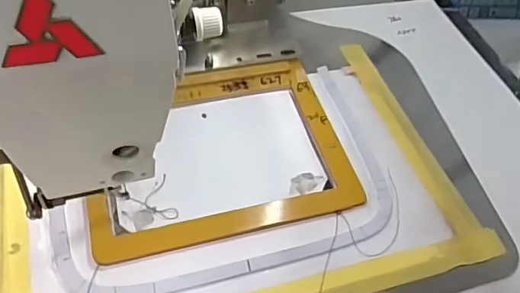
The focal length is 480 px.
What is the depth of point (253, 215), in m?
0.405
